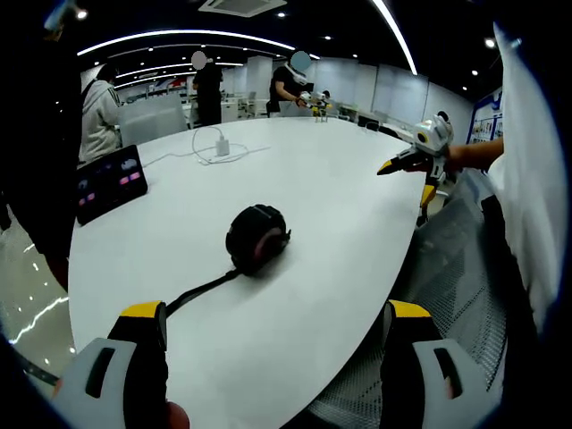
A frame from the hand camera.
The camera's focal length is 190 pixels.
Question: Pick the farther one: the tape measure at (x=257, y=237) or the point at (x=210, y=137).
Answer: point at (x=210, y=137)

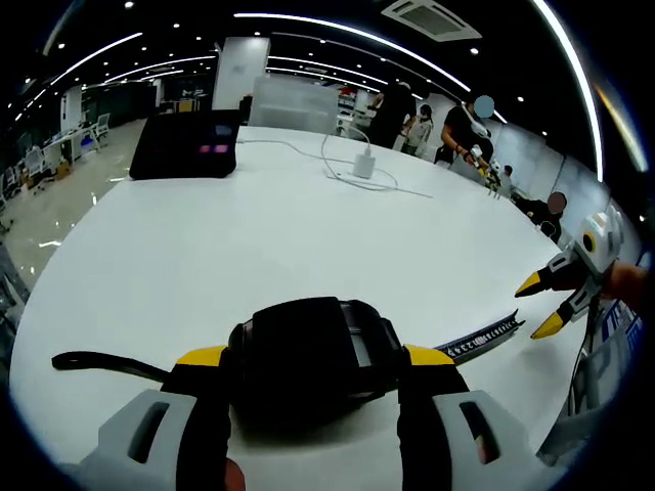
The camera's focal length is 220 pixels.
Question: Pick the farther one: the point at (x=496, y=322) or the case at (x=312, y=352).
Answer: point at (x=496, y=322)

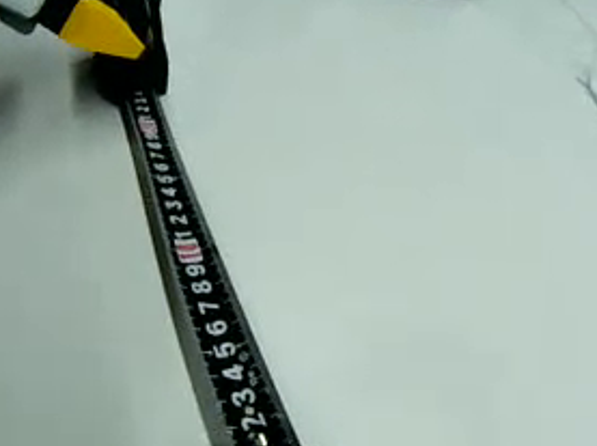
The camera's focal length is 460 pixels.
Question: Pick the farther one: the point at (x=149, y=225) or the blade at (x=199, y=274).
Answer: point at (x=149, y=225)

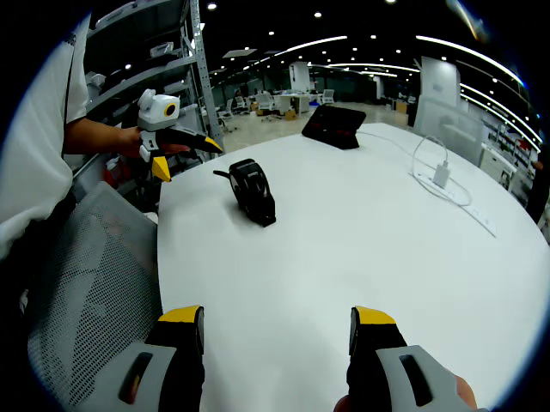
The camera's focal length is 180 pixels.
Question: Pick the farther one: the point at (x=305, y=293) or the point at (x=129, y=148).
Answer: point at (x=129, y=148)

